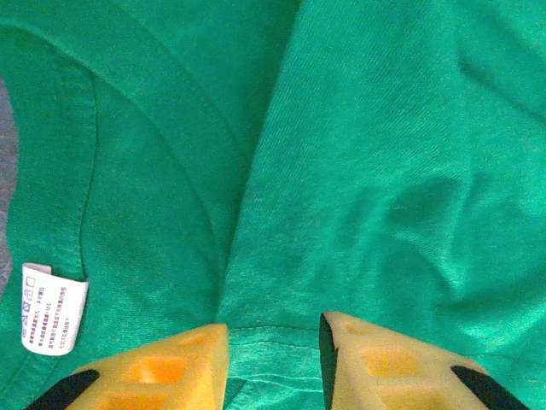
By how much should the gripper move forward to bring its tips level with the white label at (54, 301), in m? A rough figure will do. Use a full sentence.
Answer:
Moving straight along its axis, the tool tip reaches the level of the white label at (54, 301) after 0.02 m.
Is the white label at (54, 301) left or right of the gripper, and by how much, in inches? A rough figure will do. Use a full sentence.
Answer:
The side offset from the fingertips to the white label at (54, 301) works out to 3 in to the left.
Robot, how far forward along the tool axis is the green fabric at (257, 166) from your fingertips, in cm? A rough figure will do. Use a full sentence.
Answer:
The gripper's remaining advance to be level with the green fabric at (257, 166) is 3 cm.
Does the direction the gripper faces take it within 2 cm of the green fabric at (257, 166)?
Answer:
nope
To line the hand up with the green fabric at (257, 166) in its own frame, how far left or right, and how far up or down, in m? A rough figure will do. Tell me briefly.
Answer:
Move 0.01 m to the left and 0.04 m up.
